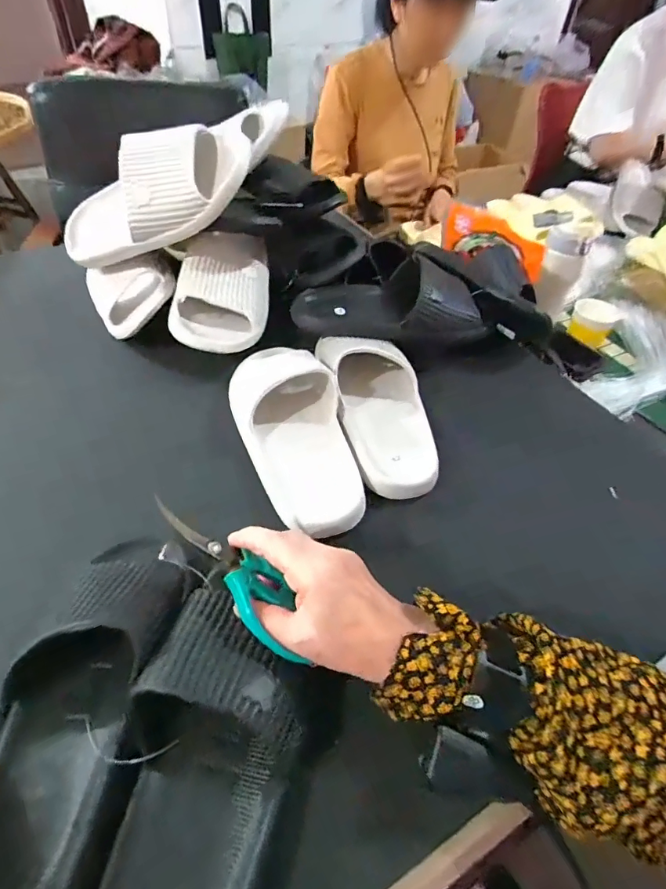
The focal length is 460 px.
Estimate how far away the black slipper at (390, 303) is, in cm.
60.1
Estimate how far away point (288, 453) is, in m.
0.460
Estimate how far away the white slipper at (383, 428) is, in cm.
50.9
